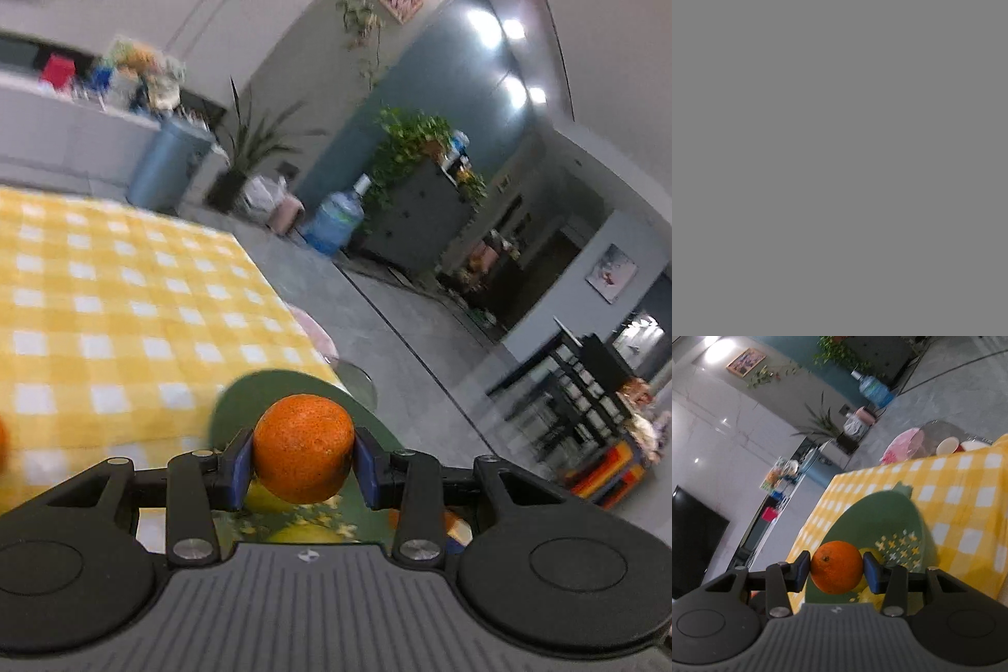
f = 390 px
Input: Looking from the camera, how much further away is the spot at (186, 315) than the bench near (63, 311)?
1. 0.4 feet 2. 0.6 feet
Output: 1
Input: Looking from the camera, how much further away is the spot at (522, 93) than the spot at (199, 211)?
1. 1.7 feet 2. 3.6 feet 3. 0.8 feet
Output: 2
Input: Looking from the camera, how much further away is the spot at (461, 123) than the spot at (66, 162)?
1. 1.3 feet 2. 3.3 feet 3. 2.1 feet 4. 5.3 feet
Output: 4
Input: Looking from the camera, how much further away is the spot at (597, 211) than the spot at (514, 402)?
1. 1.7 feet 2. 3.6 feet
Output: 2
